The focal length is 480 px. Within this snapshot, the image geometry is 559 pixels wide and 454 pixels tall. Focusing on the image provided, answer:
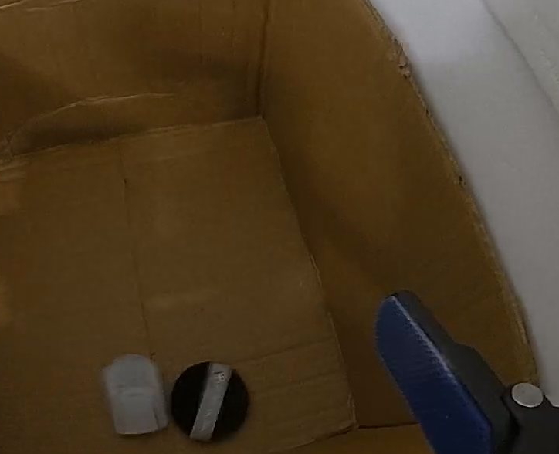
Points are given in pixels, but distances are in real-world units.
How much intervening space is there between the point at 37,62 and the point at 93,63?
0.132 feet

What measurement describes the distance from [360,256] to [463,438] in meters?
0.186

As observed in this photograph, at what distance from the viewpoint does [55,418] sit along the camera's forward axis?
27.7 centimetres

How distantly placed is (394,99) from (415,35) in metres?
0.029

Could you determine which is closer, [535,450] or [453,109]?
[535,450]

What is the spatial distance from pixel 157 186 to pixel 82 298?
107 mm

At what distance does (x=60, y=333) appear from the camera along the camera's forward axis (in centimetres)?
30.1

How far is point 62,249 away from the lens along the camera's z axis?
326mm

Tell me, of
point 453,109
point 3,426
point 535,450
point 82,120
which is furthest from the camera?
point 82,120

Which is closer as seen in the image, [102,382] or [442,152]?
[442,152]

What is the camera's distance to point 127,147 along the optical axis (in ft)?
1.214

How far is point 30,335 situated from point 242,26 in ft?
0.875

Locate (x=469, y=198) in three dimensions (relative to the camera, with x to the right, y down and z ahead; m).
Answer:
(0.070, -0.008, 0.165)

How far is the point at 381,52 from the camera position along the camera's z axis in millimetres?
193

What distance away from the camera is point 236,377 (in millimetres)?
306

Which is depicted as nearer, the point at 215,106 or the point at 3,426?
the point at 3,426

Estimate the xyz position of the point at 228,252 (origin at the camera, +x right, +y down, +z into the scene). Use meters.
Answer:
(-0.037, 0.019, 0.352)

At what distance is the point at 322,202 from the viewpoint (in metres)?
0.306

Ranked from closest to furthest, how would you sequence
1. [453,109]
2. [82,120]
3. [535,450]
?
[535,450]
[453,109]
[82,120]

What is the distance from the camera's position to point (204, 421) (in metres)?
0.288

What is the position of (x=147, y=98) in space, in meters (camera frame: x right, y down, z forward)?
(-0.101, -0.099, 0.345)

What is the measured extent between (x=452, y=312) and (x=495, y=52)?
0.097m

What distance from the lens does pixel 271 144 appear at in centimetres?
38.9
